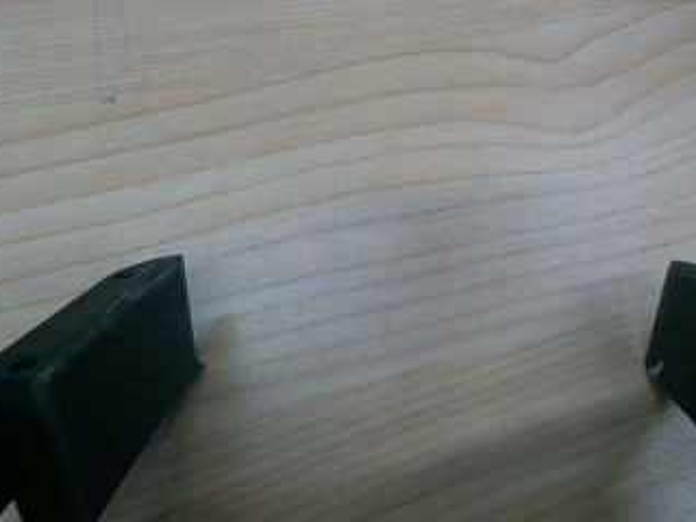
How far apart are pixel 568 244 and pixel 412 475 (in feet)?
0.198

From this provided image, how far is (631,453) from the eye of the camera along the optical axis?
85 mm

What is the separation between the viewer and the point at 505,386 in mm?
92

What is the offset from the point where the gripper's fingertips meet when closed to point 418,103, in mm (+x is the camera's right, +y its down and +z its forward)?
(2, -49, 11)

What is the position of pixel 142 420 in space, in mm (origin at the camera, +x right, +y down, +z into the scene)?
(-30, 24, 72)

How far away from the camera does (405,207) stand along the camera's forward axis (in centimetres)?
11.0

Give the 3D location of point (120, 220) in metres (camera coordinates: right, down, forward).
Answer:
(-0.052, -0.009, 0.112)

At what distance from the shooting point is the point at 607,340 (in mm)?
95

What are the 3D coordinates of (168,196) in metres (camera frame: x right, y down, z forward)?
(-0.042, -0.015, 0.115)

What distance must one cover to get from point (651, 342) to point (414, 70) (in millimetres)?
89

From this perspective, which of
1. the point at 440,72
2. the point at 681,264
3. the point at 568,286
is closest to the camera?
the point at 681,264

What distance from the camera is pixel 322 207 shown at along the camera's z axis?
0.111 metres

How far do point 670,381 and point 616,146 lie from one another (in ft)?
0.200

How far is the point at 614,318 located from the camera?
0.096 metres

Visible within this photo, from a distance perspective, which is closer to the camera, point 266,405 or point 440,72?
point 266,405

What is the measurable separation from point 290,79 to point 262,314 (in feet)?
0.218

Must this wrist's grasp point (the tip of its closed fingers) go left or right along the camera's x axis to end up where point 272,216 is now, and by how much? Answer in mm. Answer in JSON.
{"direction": "left", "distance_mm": 34}

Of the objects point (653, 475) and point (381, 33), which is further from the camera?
point (381, 33)

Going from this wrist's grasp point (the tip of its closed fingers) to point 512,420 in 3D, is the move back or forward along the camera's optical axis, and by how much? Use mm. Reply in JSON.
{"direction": "back", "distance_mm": 24}

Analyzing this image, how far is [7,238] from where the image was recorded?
11.2 centimetres

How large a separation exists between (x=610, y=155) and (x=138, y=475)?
12.6 cm

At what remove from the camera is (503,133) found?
118mm

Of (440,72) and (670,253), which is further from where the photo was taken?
(440,72)

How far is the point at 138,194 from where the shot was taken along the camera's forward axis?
0.378 ft

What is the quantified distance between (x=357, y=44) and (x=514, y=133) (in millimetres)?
51

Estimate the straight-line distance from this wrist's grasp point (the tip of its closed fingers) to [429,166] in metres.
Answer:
0.031

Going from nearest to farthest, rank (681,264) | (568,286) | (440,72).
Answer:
(681,264), (568,286), (440,72)
